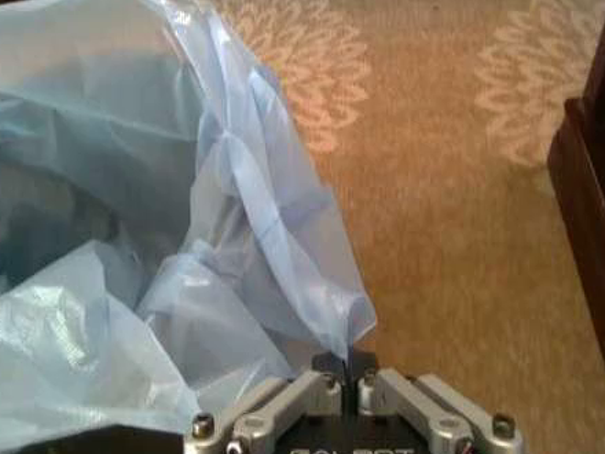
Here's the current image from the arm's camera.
Distance between point (429, 311) and point (11, 164) please
(Unit: metres)
Answer:
0.382 metres
Distance between point (98, 98) and point (128, 69) please
(Unit: metres)
Answer:
0.023 metres
Distance between point (490, 330) and point (574, 264) please
(Unit: metres)
Answer:
0.115 metres
What distance is point (128, 69) from the camera at, in metres?
Answer:
0.257 metres
Now determine: point (11, 164) or point (591, 169), which is farther from the camera?
Answer:
point (591, 169)
